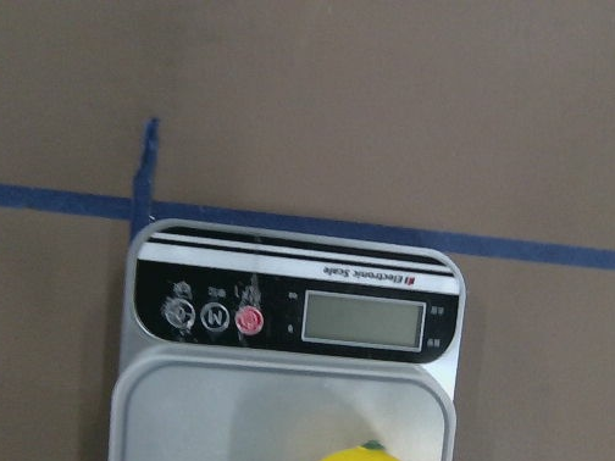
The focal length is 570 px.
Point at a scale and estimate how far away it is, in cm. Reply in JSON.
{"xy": [278, 350], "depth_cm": 24.7}
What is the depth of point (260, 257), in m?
0.244
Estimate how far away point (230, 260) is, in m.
0.243
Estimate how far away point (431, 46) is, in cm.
26.6
